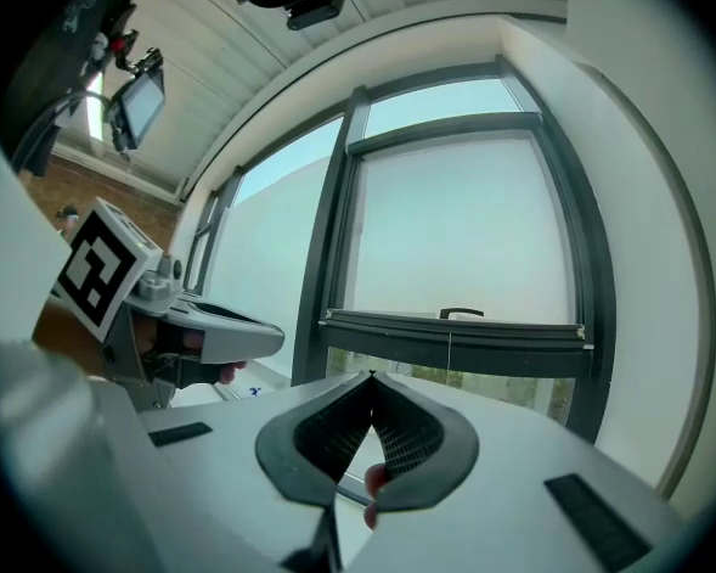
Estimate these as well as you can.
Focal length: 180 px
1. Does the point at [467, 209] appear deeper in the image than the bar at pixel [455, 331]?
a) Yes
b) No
a)
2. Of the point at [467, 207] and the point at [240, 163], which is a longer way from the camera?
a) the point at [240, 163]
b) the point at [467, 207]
a)
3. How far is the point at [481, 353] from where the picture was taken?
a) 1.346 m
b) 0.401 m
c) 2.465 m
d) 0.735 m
b)
